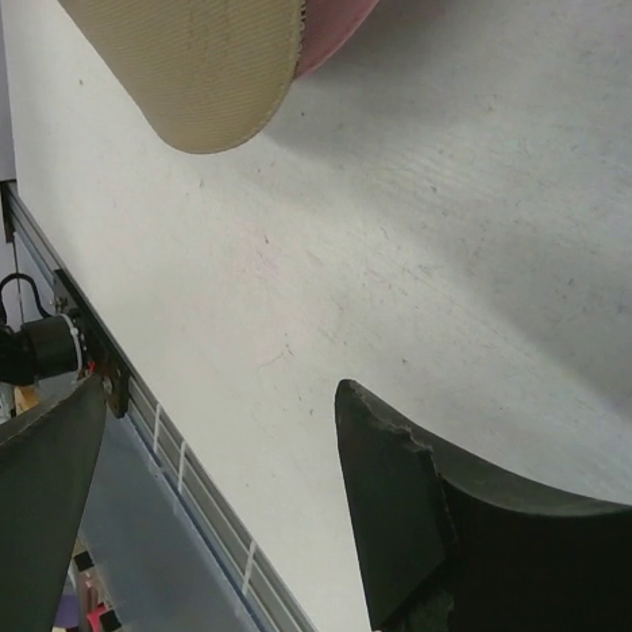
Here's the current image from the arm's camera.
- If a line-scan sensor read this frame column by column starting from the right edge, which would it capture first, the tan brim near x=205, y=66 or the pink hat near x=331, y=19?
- The pink hat
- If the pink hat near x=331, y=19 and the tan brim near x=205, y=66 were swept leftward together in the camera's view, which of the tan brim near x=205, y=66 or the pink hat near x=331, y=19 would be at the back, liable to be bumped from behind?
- The pink hat
